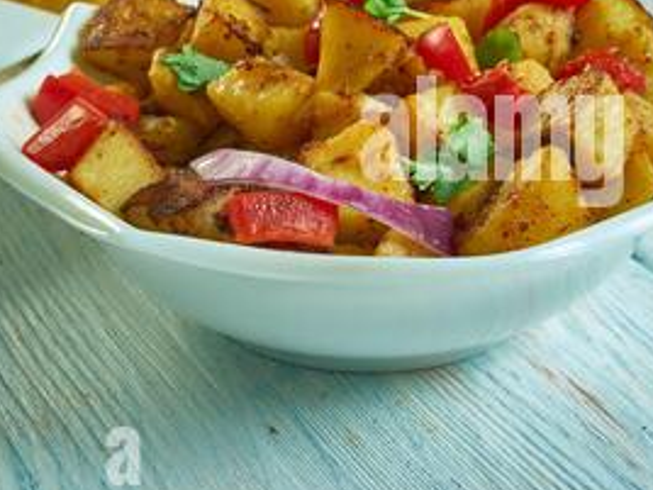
[request] Determine the distance from the red onion slice @ (335, 193) to the diced red bell pepper @ (281, 220).
[reply] Best guess: 0.015 m.
[request] Please tell me the depth of the diced red bell pepper @ (281, 220) as seen from the camera.
[reply] Around 0.492 m.
[request] is the white bowl @ (361, 284) further away than 0.3 m from cam
Reply YES or NO.
[reply] YES
[request] Work out how far the red onion slice @ (335, 193) is from the camera's viewpoint.
[reply] Maybe 0.499 m.
[request] How far is the surface at (539, 8) located from the roasted potato cube @ (529, 208)?
[reply] Estimated: 0.096 m.
[request] From the camera's viewpoint, is the surface at (539, 8) closer in than the roasted potato cube @ (529, 208)? Reply YES or NO.
[reply] NO
[request] Please report the distance between the lens and the surface at (213, 435).
[reply] Its depth is about 0.519 m.
